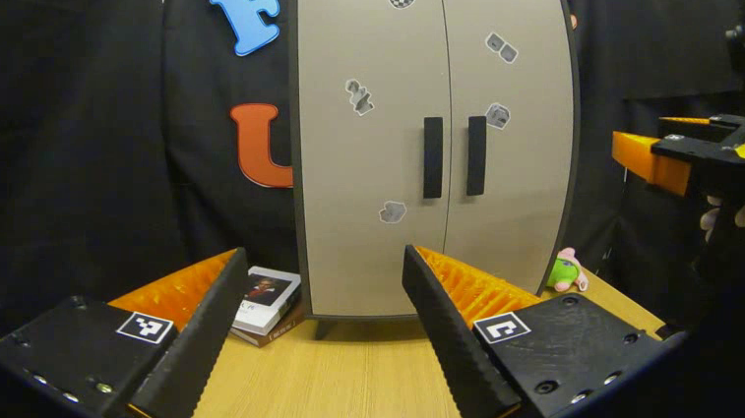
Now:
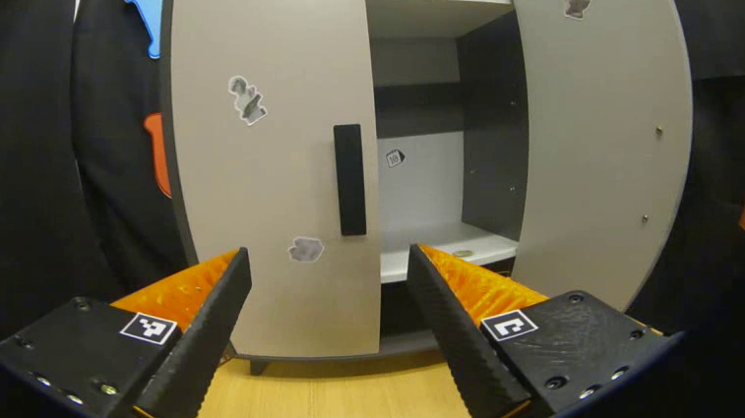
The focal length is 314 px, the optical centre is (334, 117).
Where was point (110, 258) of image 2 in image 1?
[185, 235]
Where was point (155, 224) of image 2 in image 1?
[234, 203]
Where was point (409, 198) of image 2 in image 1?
hidden
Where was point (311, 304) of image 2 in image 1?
[389, 259]
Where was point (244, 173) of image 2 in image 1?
[354, 151]
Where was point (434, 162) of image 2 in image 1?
hidden
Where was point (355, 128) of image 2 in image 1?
[439, 120]
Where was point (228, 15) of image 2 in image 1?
[345, 33]
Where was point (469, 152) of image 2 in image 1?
hidden
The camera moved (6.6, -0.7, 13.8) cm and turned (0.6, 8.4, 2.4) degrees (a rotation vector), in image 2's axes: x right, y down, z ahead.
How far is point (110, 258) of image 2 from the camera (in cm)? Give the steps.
In image 1: (185, 235)
Lens distortion: too large to triangulate
Depth by eye ≈ 70.6 cm
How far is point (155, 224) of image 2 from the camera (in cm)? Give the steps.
In image 1: (234, 203)
Lens distortion: too large to triangulate
Depth by eye ≈ 76.7 cm
